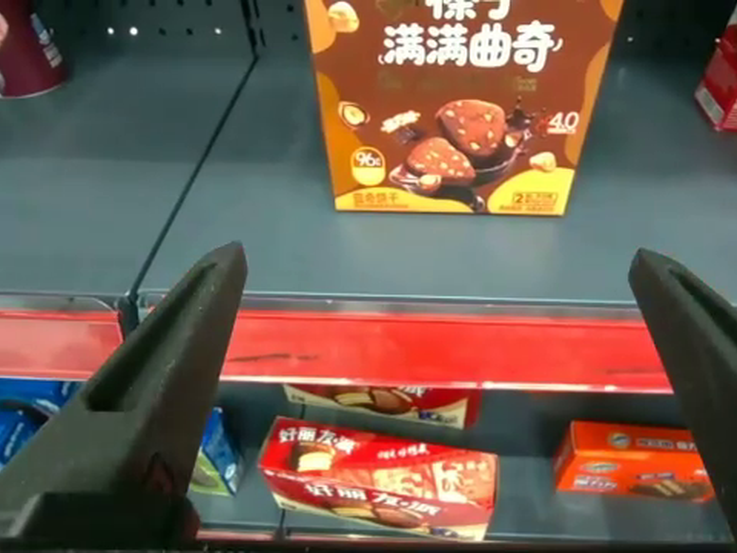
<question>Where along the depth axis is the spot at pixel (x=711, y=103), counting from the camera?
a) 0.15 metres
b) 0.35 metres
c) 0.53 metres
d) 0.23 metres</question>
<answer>b) 0.35 metres</answer>
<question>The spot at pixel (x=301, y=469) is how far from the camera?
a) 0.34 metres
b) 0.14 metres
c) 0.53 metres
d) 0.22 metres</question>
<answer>c) 0.53 metres</answer>
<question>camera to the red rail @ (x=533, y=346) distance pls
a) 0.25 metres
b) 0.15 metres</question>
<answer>a) 0.25 metres</answer>
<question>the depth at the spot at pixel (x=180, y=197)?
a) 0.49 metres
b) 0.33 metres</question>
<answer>b) 0.33 metres</answer>
